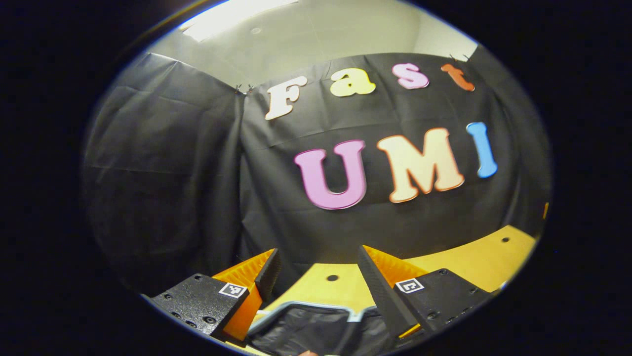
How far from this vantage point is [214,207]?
2.386ft

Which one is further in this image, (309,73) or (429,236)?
(309,73)

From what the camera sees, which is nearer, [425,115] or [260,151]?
[425,115]

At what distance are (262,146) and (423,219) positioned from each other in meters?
0.996

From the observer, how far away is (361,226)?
2.285 ft

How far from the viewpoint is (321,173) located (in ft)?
2.517

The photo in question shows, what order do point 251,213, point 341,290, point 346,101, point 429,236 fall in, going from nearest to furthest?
point 341,290, point 429,236, point 346,101, point 251,213

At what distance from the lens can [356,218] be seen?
70.5 cm

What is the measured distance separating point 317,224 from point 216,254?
23.42 inches

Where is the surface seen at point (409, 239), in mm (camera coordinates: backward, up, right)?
(-609, -314, 445)

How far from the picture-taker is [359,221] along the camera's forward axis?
70.0 cm

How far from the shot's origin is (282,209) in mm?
851

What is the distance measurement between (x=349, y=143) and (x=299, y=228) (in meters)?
0.562

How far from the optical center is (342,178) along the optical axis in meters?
0.736

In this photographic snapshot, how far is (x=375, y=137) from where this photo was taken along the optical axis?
687mm

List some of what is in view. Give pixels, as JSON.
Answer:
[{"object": "tabletop", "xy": [474, 262]}, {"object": "suitcase", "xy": [306, 326]}]

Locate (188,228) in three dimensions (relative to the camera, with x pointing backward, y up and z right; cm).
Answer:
(-55.0, -26.4, -61.8)

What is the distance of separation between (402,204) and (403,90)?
68.5 cm
